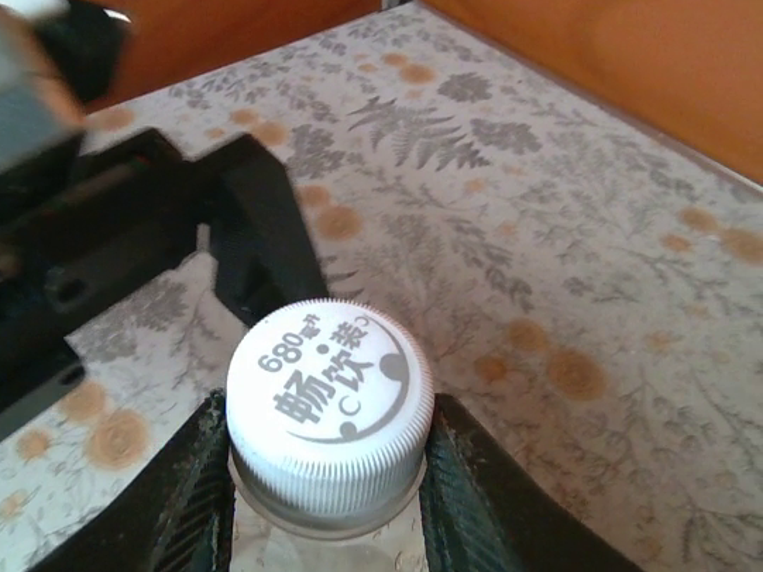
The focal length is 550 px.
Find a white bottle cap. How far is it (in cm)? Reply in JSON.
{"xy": [329, 382], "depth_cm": 7.6}
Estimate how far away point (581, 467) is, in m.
0.326
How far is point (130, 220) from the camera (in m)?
0.134
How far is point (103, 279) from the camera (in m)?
0.138
